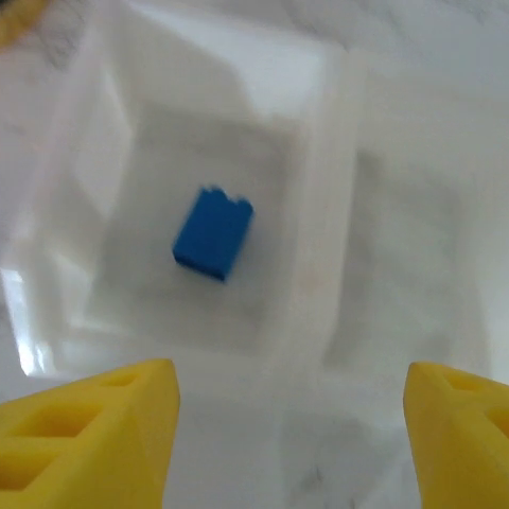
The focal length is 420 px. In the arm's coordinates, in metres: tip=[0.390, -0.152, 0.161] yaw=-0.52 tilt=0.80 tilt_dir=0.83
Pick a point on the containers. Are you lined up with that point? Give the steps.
Containers: at (337, 212)
Going straight down, the gripper lands at: (243, 371)
Gap right in the image ≈ 0.036 m
Gap up in the image ≈ 0.069 m
Image right, in the arm's axes = (cos(yaw), sin(yaw)) = (cos(-0.52), sin(-0.52)) = (0.868, -0.497)
Image up, in the arm's axes = (-sin(yaw), cos(yaw)) = (0.497, 0.868)
Move = gap right * image right + gap up * image up = 0.036 * (0.868, -0.497) + 0.069 * (0.497, 0.868) = (0.066, 0.042) m
Target = tip + move = (0.390, -0.152) + (0.066, 0.042) = (0.456, -0.110) m
Distance to move = sqrt(0.066^2 + 0.042^2) = 0.078 m
Lined up (within 0.02 m)? 0.078 >= 0.02, so no
